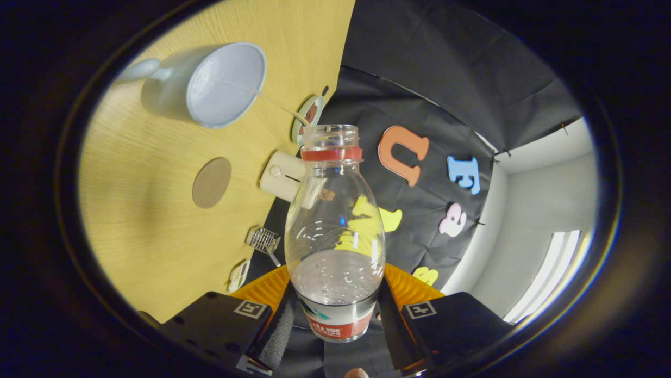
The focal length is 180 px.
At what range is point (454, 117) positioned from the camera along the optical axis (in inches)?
37.48

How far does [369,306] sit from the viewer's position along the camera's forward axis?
0.096 m

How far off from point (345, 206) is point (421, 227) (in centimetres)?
99.9

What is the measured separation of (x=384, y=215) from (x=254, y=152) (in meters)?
0.692

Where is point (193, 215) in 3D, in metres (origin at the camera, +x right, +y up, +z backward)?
(-0.272, -0.055, -0.256)

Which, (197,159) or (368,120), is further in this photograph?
(368,120)

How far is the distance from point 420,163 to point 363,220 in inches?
38.00

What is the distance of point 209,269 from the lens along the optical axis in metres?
0.349

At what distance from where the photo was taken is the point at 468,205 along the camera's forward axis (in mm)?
1026

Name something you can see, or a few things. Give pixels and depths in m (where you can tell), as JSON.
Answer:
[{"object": "small cream box", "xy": [280, 175], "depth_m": 0.433}, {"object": "round brown coaster", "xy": [211, 182], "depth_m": 0.291}, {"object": "wooden desk", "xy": [148, 218]}, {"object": "pale cup", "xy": [213, 85]}, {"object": "clear bottle", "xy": [334, 235]}]

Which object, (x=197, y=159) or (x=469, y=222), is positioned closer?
(x=197, y=159)

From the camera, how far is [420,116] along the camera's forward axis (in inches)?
35.91

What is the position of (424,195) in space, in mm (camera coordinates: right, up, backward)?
(505, -40, -924)

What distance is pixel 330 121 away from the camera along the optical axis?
31.94 inches

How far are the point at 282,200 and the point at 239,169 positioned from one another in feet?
1.319

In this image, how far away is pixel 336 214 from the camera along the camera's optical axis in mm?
91

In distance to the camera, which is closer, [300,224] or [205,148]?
[300,224]

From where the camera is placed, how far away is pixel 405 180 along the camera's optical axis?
897 millimetres
